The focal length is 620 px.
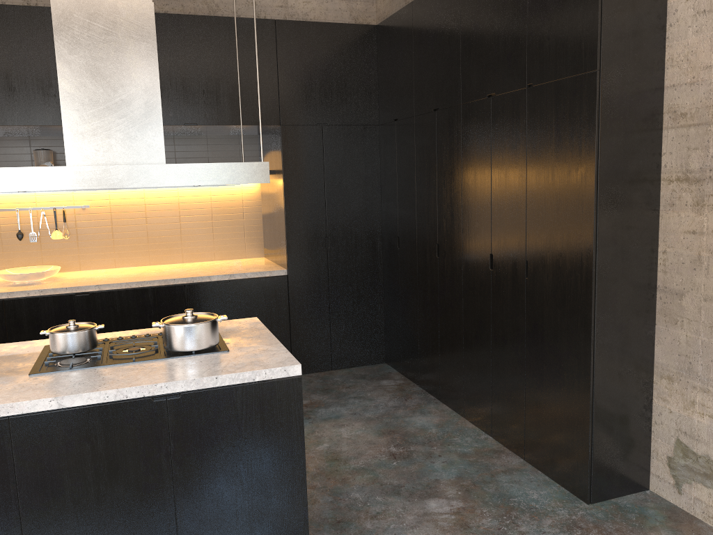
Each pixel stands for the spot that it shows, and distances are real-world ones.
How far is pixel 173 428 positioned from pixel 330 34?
3.84 m

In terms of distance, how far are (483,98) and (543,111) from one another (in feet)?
2.03

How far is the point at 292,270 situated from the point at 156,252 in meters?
1.49

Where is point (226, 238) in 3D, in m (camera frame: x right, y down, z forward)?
(-1.29, -0.29, 6.13)

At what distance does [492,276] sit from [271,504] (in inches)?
78.8

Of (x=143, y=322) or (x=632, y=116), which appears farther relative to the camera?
(x=143, y=322)

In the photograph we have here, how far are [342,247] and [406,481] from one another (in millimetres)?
2451

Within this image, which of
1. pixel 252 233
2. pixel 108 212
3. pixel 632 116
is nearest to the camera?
pixel 632 116

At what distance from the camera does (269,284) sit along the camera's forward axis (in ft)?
17.4

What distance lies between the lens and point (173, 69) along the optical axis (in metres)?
4.83

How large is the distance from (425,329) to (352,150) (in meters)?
1.71

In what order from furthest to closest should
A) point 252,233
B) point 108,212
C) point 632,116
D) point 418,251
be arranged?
point 252,233 > point 108,212 > point 418,251 > point 632,116

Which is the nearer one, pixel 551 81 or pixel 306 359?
pixel 551 81

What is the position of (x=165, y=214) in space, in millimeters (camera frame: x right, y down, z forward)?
(-1828, -503, 5906)

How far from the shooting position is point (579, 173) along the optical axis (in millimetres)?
3055

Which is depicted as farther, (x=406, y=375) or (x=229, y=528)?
(x=406, y=375)

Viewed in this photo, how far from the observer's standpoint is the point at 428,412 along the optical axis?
452cm

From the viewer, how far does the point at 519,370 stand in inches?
145

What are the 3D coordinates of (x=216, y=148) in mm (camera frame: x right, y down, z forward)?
(-1354, -1158, 5990)

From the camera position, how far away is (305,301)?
5.42 metres

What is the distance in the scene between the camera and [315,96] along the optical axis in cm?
523

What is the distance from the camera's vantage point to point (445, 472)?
359 cm

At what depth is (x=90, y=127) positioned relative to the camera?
96.6 inches
